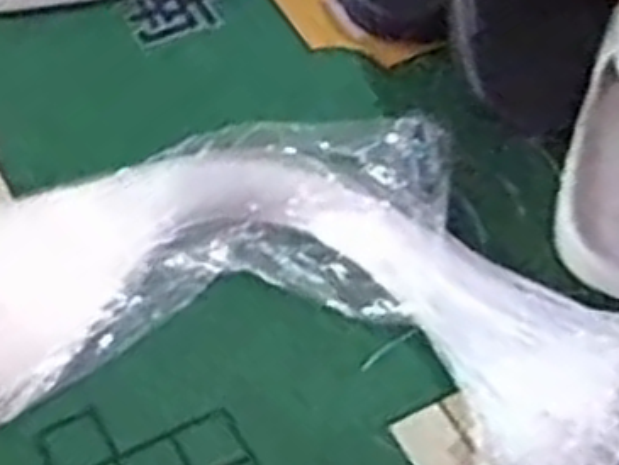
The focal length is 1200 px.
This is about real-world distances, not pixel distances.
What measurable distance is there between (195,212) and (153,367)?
8.8 centimetres

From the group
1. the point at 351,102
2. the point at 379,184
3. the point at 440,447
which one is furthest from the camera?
the point at 351,102

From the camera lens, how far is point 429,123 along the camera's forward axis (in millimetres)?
655

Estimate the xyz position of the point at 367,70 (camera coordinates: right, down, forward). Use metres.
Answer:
(0.035, -0.099, 0.730)

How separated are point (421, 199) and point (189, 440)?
0.576ft

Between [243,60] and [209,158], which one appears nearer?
[209,158]

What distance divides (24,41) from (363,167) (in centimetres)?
23.9

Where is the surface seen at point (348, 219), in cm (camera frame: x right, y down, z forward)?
(2.0, -0.7, 63.5)

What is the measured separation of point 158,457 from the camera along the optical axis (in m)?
0.574

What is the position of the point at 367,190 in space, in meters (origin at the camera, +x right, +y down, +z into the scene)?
(0.031, -0.022, 0.639)

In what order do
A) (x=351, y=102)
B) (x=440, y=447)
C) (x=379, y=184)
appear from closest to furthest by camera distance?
(x=440, y=447) < (x=379, y=184) < (x=351, y=102)

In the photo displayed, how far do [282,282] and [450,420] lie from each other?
112 mm

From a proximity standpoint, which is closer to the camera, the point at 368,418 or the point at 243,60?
the point at 368,418

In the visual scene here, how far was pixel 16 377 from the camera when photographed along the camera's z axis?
1.915 ft

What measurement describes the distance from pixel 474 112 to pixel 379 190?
0.075 m

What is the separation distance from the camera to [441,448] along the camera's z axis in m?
0.581

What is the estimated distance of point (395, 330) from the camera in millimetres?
613

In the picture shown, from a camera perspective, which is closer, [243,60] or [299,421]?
[299,421]

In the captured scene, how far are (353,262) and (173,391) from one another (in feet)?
0.377

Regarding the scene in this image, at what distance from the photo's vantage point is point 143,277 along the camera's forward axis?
0.620 meters

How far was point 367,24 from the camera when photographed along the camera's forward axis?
2.467ft

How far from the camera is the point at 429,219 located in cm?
63.3

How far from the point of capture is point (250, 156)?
0.649 m
